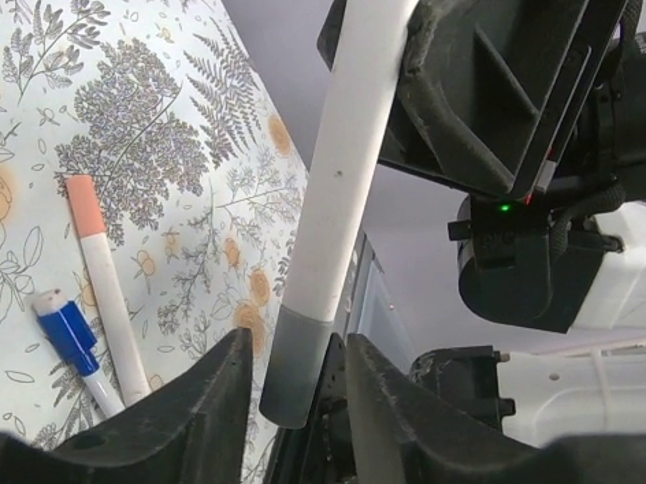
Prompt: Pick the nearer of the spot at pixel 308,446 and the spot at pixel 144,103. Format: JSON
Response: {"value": "spot at pixel 144,103"}

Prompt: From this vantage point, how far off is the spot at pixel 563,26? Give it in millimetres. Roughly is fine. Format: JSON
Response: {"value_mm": 158}

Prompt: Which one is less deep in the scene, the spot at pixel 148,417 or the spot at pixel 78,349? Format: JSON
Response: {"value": "spot at pixel 148,417"}

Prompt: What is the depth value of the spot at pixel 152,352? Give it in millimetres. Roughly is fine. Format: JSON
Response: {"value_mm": 284}

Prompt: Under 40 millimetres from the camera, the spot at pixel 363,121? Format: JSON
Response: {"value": false}

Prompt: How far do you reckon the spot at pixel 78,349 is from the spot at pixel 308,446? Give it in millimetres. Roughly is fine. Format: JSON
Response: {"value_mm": 217}

